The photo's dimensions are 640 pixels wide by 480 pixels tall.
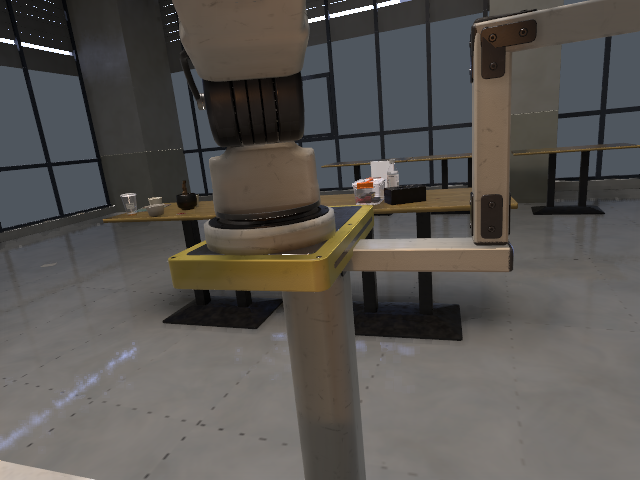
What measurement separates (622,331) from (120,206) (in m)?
8.795

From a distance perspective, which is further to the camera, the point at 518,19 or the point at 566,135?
the point at 566,135

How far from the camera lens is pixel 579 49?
5807mm

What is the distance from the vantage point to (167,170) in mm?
8473

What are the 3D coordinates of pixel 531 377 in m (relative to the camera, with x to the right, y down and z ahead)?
(0.945, 0.615, 1.799)

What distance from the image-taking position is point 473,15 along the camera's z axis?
20.319ft

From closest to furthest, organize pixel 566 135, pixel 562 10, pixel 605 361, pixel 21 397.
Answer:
1. pixel 562 10
2. pixel 605 361
3. pixel 21 397
4. pixel 566 135

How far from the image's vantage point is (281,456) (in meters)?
1.481

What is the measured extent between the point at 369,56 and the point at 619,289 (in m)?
5.654

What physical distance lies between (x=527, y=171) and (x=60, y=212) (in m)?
7.944

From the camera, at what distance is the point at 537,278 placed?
9.542 feet

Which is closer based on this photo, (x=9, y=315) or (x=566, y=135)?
(x=9, y=315)

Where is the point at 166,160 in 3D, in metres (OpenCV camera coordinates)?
(-3.221, -1.668, 8.444)

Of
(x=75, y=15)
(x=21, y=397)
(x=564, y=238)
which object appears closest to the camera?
(x=21, y=397)

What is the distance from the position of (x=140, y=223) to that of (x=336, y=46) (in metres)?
4.612

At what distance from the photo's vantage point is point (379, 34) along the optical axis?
6773 mm

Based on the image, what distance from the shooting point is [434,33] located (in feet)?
21.189

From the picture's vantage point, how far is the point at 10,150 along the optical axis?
6.698 m

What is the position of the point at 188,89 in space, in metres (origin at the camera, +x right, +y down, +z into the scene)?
(-2.752, -3.150, 8.422)

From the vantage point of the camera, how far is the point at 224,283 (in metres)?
0.367

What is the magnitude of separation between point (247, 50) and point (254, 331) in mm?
2339

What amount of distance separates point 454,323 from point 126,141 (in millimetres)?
7786

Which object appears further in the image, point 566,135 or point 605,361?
point 566,135
